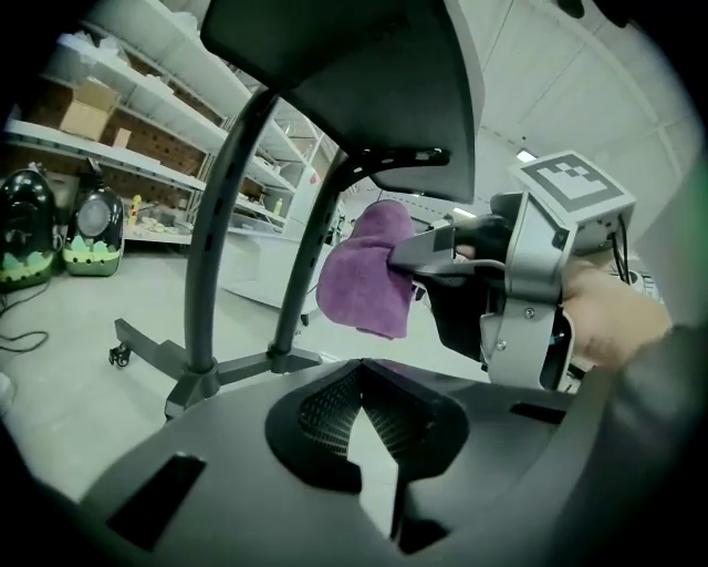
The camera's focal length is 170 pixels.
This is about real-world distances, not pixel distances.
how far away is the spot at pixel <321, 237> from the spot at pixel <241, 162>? approx. 206 mm
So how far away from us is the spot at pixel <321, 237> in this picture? approx. 351 mm
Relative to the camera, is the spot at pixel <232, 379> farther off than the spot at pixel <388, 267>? yes
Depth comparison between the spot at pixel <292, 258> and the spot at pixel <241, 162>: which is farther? the spot at pixel <292, 258>
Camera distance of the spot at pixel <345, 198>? approx. 5839 mm
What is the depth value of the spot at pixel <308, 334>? approx. 764 mm
